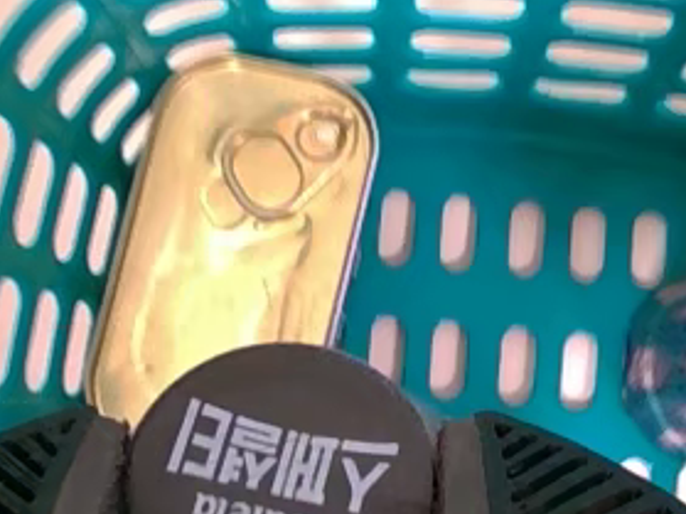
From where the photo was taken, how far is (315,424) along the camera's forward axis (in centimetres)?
11.7

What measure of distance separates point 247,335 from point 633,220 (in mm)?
122

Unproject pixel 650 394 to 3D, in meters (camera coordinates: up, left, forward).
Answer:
(-0.036, -0.081, 0.249)

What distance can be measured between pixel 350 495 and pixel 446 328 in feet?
0.547

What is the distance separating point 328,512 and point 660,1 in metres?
0.151

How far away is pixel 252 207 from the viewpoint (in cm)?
23.1

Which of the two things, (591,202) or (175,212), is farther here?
(591,202)

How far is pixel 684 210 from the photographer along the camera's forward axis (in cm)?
27.8

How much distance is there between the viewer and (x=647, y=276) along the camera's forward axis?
276mm

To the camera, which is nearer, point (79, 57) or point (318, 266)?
point (79, 57)

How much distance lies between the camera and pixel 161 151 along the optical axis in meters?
0.231

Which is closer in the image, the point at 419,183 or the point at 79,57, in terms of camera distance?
the point at 79,57

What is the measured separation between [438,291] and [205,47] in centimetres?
9.5

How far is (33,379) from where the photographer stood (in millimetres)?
208

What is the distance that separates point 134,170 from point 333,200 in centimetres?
5.2

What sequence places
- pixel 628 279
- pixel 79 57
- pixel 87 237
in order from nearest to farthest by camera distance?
pixel 79 57 < pixel 87 237 < pixel 628 279

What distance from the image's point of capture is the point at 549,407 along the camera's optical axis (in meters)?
0.272

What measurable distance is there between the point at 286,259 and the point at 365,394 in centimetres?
11.2

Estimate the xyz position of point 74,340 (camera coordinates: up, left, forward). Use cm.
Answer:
(-2.0, 6.3, 22.5)

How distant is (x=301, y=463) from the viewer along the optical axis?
0.114m

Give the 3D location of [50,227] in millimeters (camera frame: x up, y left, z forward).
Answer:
(6, 63, 210)

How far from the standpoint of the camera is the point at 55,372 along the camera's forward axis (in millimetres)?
218

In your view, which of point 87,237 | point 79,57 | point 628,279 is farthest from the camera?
point 628,279
